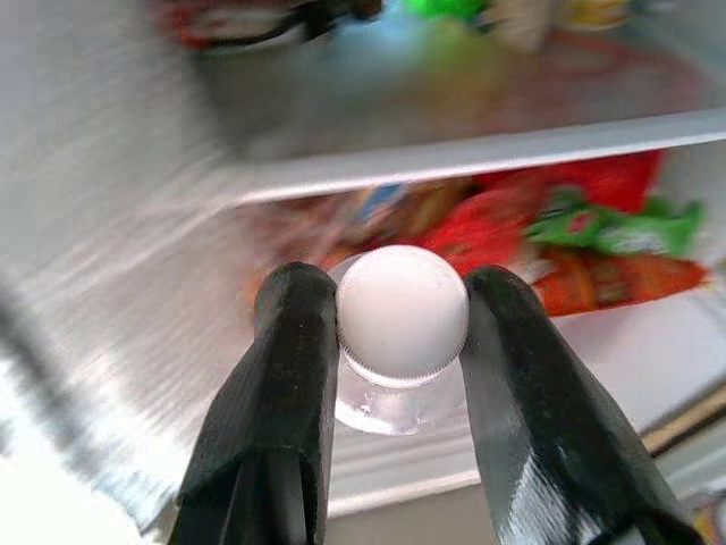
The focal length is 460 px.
> What distance separates the white cap at (402, 298) from the camera? Use mm.
94
> Width across the white cap at (402, 298), please. Use mm.
26
